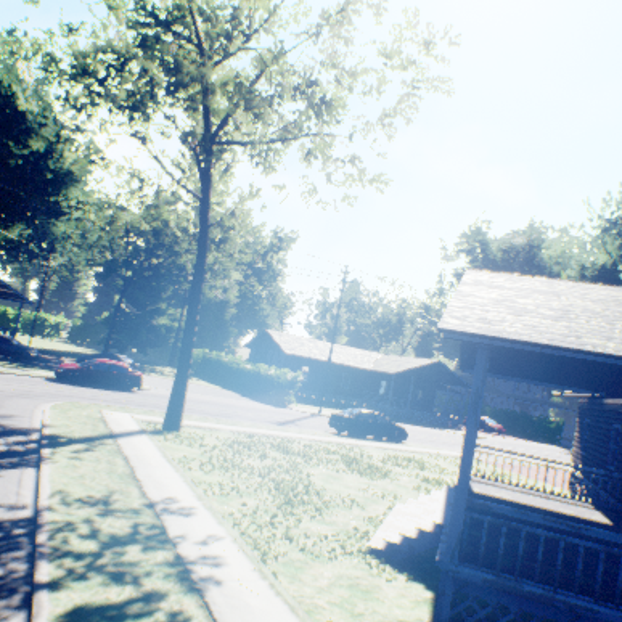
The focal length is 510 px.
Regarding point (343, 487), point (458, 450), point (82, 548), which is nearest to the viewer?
point (82, 548)

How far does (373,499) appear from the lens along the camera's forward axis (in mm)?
15341

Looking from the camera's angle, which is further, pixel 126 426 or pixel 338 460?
pixel 338 460

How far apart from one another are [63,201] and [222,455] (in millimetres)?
61752

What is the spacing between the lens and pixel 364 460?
22.2 m

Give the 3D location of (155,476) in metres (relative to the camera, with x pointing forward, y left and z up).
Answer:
(13.07, 3.95, -4.25)

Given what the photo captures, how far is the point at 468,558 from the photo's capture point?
26.8ft

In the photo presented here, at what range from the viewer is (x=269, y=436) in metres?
23.9

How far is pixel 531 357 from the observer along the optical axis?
31.0 ft

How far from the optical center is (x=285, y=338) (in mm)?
55547

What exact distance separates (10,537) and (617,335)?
10065 mm

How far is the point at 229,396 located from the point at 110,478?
29699mm

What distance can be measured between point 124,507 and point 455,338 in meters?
7.44

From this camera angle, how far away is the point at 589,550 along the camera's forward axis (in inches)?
394

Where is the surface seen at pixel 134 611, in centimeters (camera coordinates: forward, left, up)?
(648, 224, -384)

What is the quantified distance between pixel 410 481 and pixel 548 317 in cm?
1256

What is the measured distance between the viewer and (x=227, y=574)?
8054mm

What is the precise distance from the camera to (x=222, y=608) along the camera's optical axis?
6.97 meters

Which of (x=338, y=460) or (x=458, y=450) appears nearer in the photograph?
(x=338, y=460)

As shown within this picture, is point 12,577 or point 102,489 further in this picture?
point 102,489

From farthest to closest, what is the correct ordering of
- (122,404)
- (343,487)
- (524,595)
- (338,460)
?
(122,404), (338,460), (343,487), (524,595)

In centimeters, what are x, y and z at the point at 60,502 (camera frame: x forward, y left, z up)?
(996, 484, -373)

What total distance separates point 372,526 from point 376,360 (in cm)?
4713
